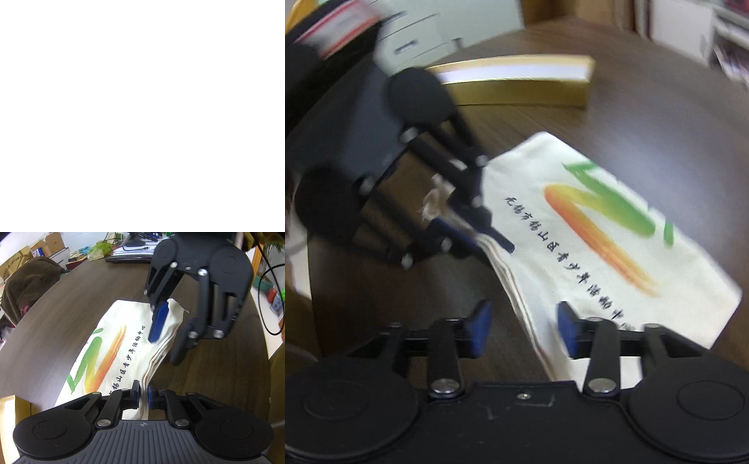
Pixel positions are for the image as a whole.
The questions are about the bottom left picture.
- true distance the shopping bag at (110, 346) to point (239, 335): 9.4 inches
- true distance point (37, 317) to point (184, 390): 18.8 inches
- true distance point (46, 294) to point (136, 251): 16.6 inches
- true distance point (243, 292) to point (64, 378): 10.5 inches
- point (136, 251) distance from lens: 16.6 inches
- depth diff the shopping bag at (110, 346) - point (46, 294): -8.5 inches
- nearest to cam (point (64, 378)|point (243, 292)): point (243, 292)
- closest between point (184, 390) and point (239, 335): point (184, 390)
